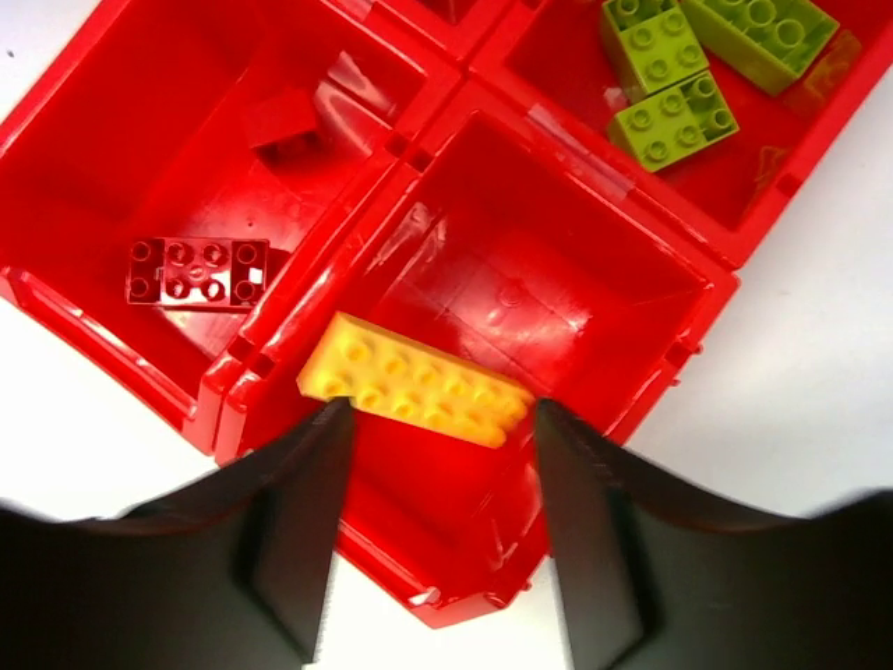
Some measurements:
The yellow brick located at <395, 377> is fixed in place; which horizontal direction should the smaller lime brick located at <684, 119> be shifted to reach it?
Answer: left
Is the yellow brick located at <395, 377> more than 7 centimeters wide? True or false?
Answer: False
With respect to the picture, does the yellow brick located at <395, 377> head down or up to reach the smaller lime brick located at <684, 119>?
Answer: up
